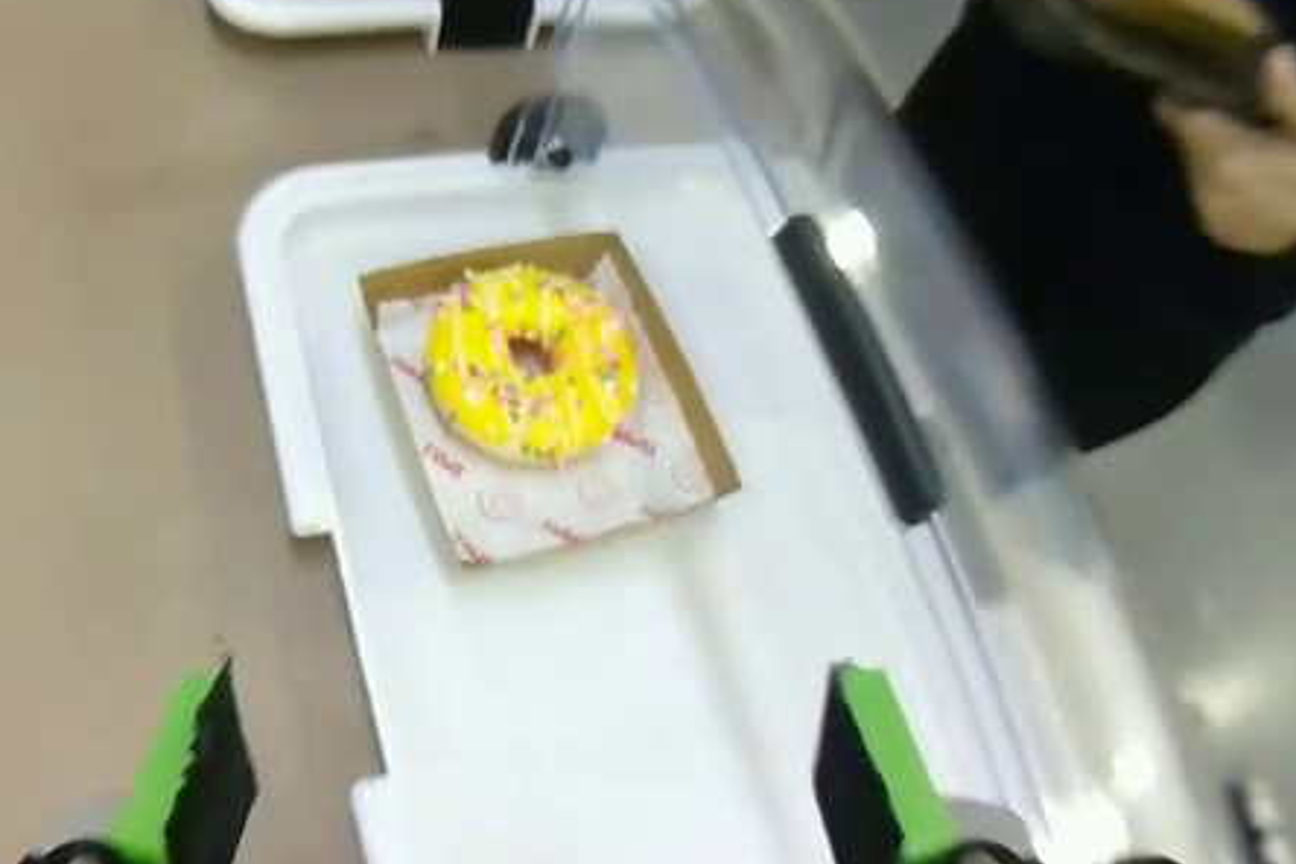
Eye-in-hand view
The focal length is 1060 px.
required jaw opening for the yellow donut at (529, 360): 3.6 inches
